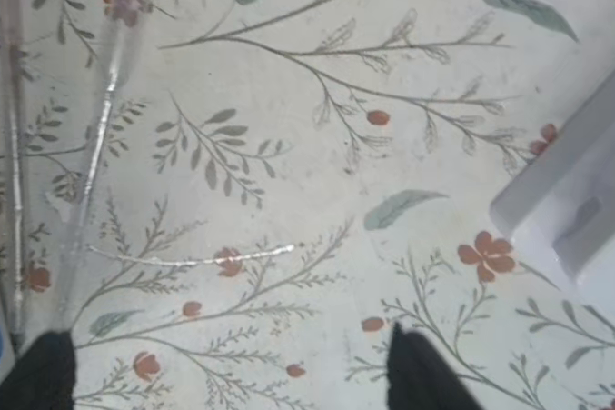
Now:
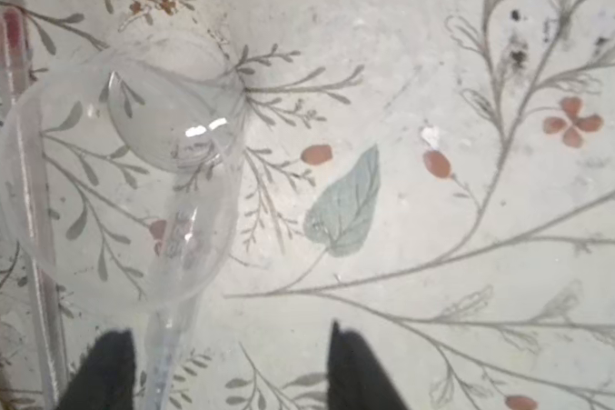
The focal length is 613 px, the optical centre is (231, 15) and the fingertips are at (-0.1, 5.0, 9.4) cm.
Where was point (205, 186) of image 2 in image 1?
out of view
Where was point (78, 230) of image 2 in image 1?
[42, 0]
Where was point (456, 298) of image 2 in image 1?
[330, 31]
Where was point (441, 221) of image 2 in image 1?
out of view
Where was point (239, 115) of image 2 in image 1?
out of view
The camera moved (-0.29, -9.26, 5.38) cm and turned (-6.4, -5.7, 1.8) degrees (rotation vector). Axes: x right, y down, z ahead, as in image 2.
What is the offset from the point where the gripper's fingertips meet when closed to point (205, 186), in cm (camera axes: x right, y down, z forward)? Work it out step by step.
Match in image 1: out of view, so can't triangulate
Depth by eye: about 17.4 cm
Right of the camera: about -0.7 cm
Down from the camera: about 4.6 cm
From the fingertips = (right, down, depth) - fingertips = (-0.7, 4.6, 17.4) - (-0.1, 5.0, 9.4) = (-0.6, -0.4, 8.0) cm
Between the fingers? no
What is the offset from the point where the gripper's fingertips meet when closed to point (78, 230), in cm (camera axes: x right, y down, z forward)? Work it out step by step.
Match in image 1: (42, 0)
Lens distortion: small
Corrected for the turn = (42, 0) rotated by (6.4, 5.7, -1.8) degrees = (104, -63)
Parallax in y = -63 - 230 = -293 px
Pixels from centre = -63 - 15 = -78 px
Depth = (focal length * move down - pixels from centre * move ahead) / parallax = (613 * (-9.26) - (-78) * 5.38) / (-293) = (-5676.38 - (-419.64)) / (-293) = -5256.74 / (-293) = 17.9 cm
Right of the camera: about -4.5 cm
Down from the camera: about 5.9 cm
From the fingertips = (right, down, depth) - fingertips = (-4.5, 5.9, 17.9) - (-0.1, 5.0, 9.4) = (-4.4, 0.9, 8.5) cm
Between the fingers? no
